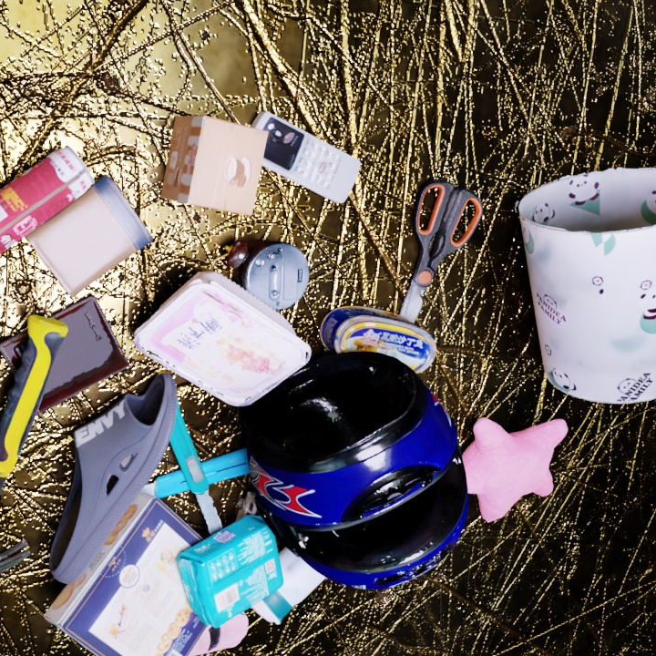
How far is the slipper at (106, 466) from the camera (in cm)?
94.6
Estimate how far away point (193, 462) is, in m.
1.016
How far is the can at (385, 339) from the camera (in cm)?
107.1
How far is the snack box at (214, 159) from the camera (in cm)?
91.8
